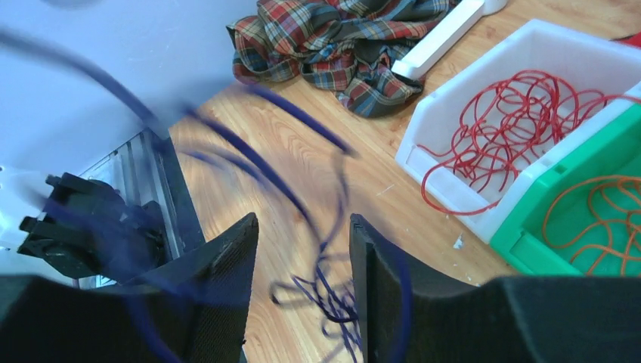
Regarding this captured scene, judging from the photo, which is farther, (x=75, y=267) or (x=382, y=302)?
(x=75, y=267)

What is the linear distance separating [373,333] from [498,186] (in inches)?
10.70

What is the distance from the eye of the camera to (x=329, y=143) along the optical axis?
1.394 feet

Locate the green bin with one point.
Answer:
[544, 246]

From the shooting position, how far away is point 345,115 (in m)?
0.443

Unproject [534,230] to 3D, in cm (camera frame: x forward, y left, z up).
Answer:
(24.5, -16.4, -3.8)

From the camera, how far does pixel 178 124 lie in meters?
0.593

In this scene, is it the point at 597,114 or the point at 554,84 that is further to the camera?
the point at 554,84

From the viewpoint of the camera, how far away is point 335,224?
354 millimetres

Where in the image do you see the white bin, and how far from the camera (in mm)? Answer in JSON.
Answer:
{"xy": [461, 91], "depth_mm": 304}

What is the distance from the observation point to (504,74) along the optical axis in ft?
1.029

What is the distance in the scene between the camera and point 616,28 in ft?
1.176

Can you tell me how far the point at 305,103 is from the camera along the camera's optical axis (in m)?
0.488

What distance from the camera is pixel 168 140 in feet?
1.975

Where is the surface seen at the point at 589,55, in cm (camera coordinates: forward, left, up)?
(27.0, -22.9, 10.4)

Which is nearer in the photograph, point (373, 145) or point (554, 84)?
point (554, 84)

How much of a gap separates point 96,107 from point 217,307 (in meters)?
0.619

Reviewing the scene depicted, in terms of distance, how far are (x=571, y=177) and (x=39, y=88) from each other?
69.3 centimetres

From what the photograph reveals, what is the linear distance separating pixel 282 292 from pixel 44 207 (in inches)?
9.34
